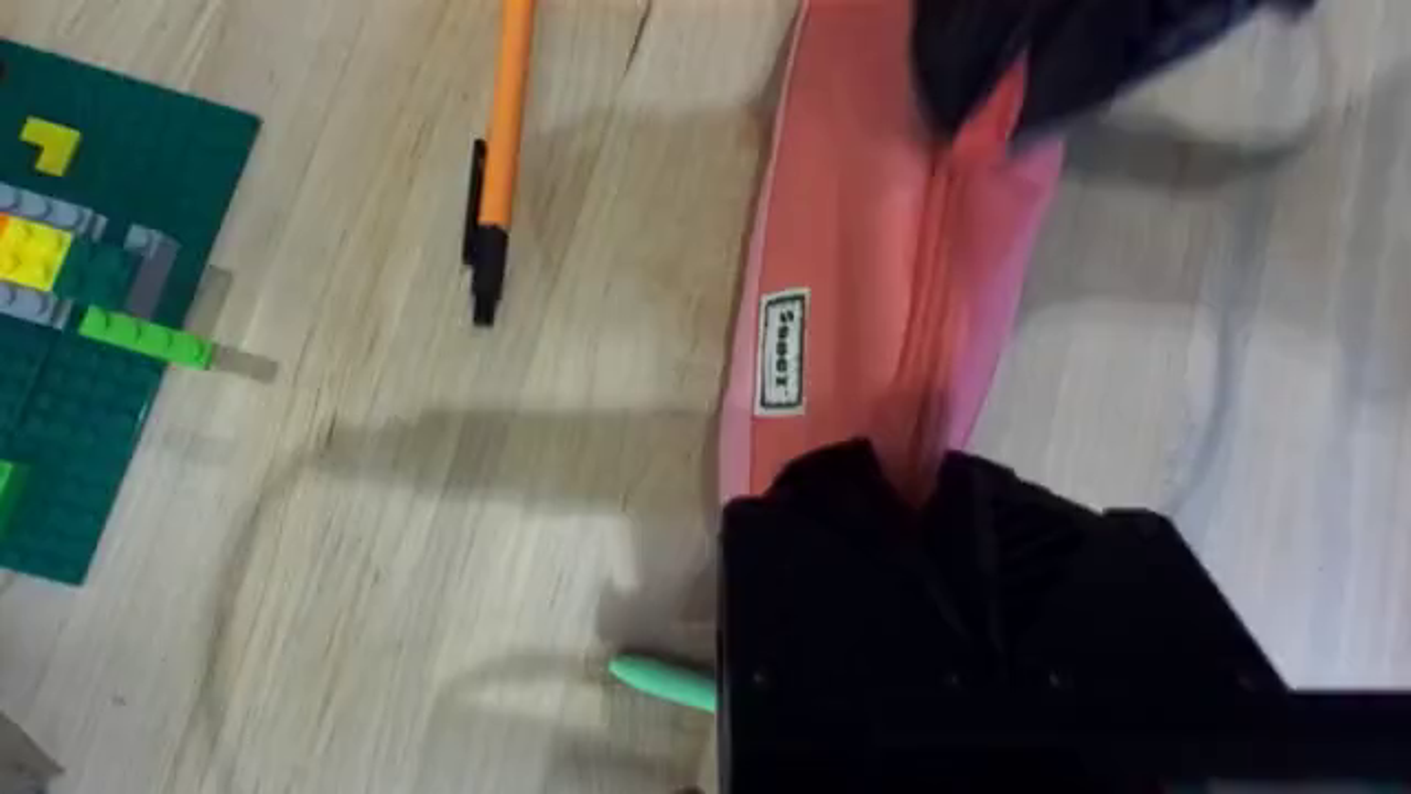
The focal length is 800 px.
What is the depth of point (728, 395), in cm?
25.0
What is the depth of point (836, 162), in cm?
22.0
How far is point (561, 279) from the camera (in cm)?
27.7
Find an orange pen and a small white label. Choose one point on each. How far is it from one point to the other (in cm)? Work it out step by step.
Orange pen: at (497, 155), depth ≈ 27.2 cm
Small white label: at (785, 305), depth ≈ 22.8 cm
Difference across the image ≈ 10.9 cm
Depth difference = 27.2 - 22.8 = 4.4 cm
Distance = √(difference across the image² + depth difference²) = √(10.9² + 4.4²) = 11.8 cm
